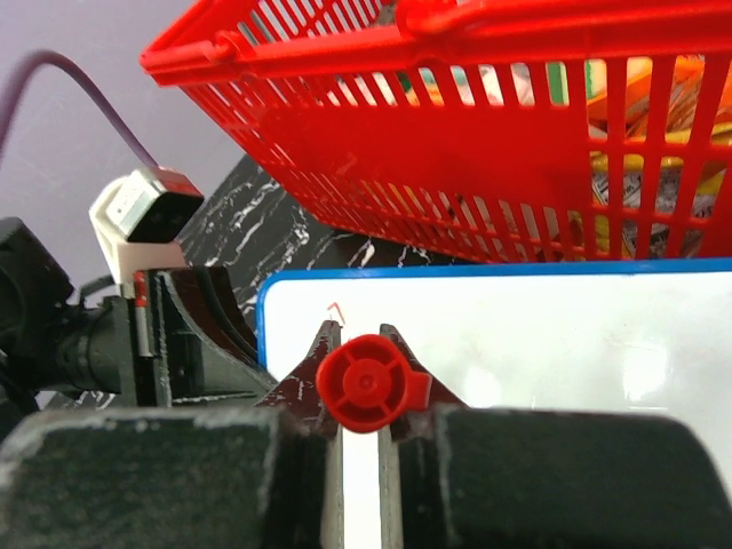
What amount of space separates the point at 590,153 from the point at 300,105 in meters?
0.188

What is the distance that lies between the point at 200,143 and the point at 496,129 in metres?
0.592

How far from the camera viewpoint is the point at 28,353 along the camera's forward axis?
271mm

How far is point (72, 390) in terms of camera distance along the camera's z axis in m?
0.300

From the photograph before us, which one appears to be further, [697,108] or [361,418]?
[697,108]

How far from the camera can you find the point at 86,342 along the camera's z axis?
273 mm

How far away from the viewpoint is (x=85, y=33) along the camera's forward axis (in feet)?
1.831

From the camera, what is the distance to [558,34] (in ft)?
0.513

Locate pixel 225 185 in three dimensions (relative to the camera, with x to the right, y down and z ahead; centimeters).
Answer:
(-22.3, -14.4, 69.0)

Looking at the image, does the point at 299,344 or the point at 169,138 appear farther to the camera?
the point at 169,138

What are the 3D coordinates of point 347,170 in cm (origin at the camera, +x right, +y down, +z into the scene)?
(-1.9, -8.6, 35.7)

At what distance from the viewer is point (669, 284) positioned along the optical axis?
0.176 metres

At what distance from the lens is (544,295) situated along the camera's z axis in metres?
0.197

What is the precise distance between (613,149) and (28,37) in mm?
642

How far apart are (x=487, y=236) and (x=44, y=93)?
22.12 inches

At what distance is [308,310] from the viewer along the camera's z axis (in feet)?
0.821

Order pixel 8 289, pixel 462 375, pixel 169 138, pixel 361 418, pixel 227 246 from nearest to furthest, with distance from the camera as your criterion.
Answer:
pixel 361 418
pixel 462 375
pixel 8 289
pixel 227 246
pixel 169 138

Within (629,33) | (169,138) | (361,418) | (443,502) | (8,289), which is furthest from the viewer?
(169,138)

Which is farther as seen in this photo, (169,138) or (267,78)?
(169,138)

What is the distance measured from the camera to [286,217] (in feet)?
1.864

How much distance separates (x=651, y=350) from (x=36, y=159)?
0.666m

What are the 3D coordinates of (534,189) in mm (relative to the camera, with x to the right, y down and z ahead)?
(94, -52, 256)

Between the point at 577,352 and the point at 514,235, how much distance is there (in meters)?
0.138
